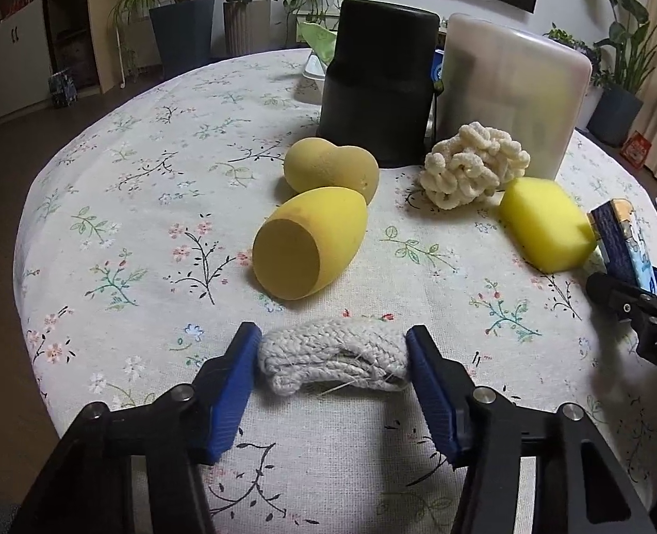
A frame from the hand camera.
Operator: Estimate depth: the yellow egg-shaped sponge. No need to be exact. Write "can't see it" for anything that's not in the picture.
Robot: approximately 5 inches
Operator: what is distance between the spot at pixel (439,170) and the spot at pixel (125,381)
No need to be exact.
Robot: approximately 7 inches
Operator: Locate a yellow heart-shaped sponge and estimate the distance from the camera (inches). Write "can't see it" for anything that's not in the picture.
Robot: (330,172), 6 inches
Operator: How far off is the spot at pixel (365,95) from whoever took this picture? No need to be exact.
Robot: approximately 7 inches
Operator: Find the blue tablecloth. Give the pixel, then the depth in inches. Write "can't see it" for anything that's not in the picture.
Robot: can't see it
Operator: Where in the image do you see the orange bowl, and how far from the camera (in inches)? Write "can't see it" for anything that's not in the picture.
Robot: can't see it
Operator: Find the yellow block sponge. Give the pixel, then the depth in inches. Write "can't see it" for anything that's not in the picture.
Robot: (546,224), 6 inches
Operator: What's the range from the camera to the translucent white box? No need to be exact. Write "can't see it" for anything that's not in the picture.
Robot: approximately 6 inches
